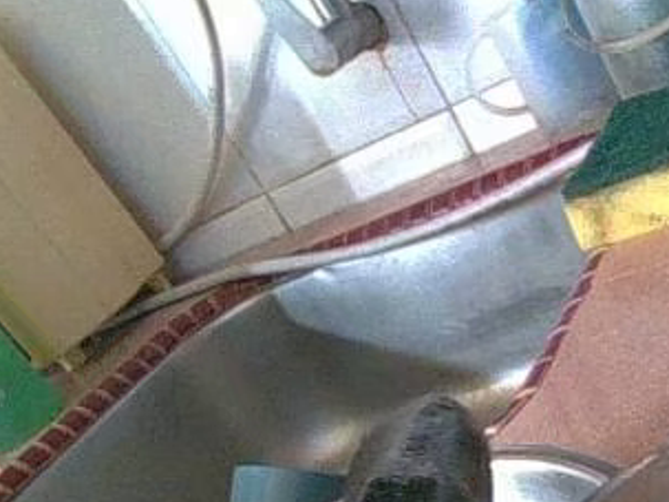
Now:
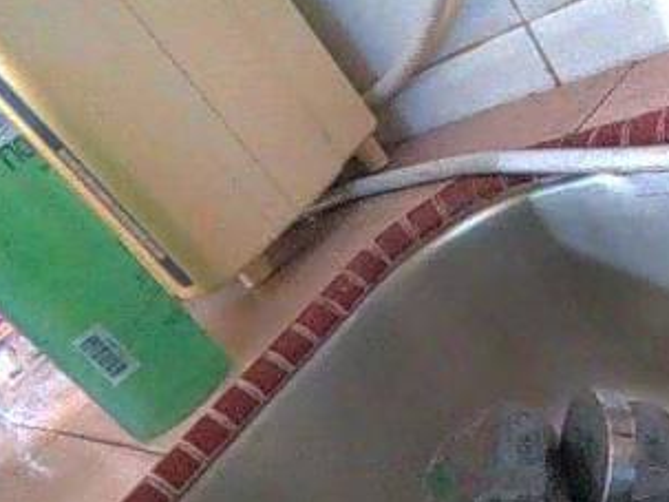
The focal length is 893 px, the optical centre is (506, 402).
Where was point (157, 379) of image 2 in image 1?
[14, 409]
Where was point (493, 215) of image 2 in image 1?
[250, 305]
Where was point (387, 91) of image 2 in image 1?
[171, 241]
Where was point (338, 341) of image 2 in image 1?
[145, 385]
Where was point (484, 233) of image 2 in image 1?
[245, 317]
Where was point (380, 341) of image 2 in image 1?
[174, 386]
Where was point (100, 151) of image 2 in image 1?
out of view
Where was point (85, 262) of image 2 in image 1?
out of view
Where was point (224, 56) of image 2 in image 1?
[58, 211]
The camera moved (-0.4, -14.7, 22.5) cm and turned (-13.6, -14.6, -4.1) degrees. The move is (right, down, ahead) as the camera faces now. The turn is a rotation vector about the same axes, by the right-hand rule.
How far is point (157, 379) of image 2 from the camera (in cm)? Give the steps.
In image 1: (14, 409)
Lens distortion: small
Corrected for the turn = (14, 409) rotated by (13.6, 14.6, 4.1) degrees = (278, 177)
Disparity in y = 177 - 379 = -202 px
Pixels from centre = 177 - 402 = -225 px
Depth = (focal length * move down - pixels from centre * move ahead) / disparity = (893 * (-14.7) - (-225) * 22.5) / (-202) = (-13127.1 - (-5062.5)) / (-202) = -8064.6 / (-202) = 39.9 cm
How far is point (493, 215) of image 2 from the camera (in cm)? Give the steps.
In image 1: (250, 305)
Lens distortion: small
Corrected for the turn = (250, 305) rotated by (13.6, 14.6, 4.1) degrees = (493, 77)
Disparity in y = 77 - 215 = -138 px
Pixels from centre = 77 - 402 = -325 px
Depth = (focal length * move down - pixels from centre * move ahead) / disparity = (893 * (-14.7) - (-325) * 22.5) / (-138) = (-13127.1 - (-7312.5)) / (-138) = -5814.6 / (-138) = 42.1 cm
